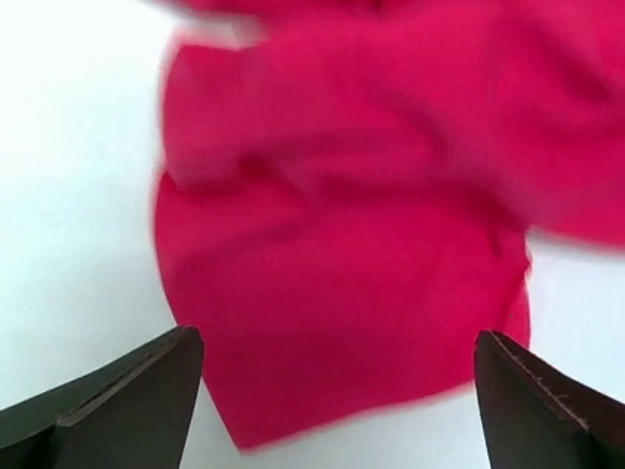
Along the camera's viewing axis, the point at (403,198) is 24.4 centimeters out.
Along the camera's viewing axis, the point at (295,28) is 22.3 centimeters out.
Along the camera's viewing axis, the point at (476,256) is 24.8 centimeters out.
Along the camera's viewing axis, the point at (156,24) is 23.3 centimeters out.
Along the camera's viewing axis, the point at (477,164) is 23.0 centimeters out.
